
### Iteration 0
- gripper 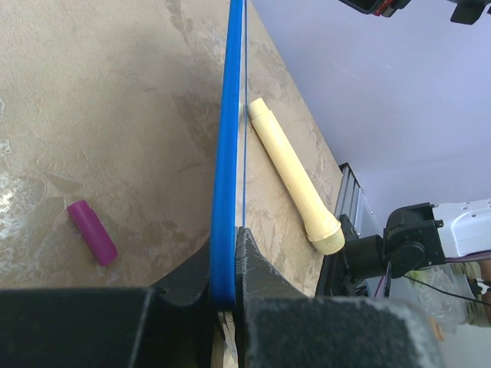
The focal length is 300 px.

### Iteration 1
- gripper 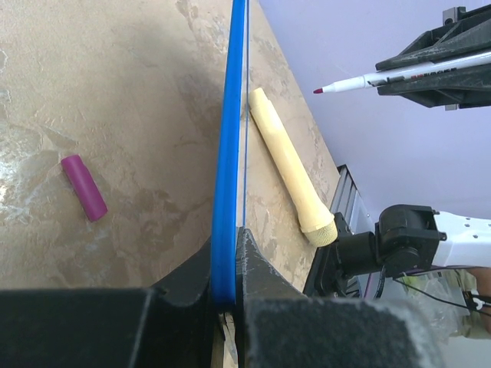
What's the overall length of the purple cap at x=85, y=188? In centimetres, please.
Around 4.2 cm
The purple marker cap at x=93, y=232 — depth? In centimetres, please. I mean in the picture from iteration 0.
Around 17.8 cm
